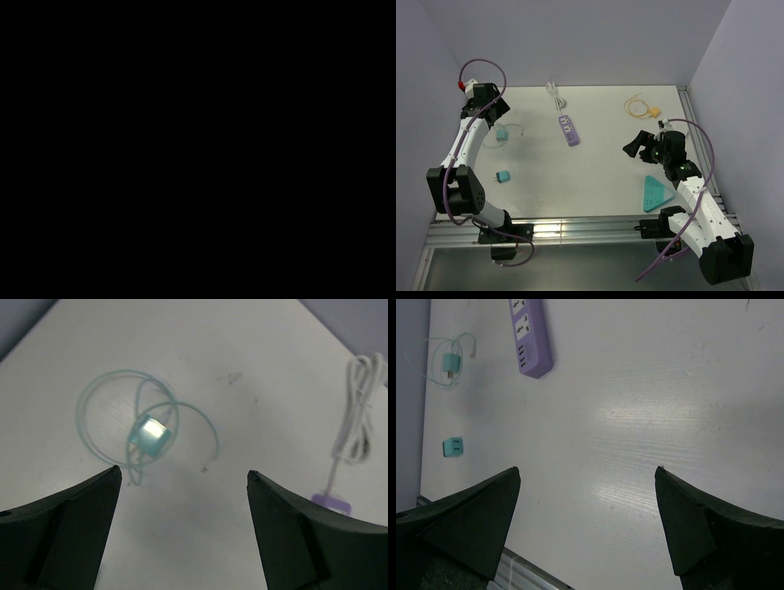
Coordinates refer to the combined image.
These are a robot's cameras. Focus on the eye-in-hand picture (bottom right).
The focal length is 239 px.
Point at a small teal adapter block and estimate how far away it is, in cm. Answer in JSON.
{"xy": [453, 447], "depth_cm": 55.8}
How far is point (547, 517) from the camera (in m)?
0.389
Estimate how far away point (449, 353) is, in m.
0.573
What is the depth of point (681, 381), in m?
0.264
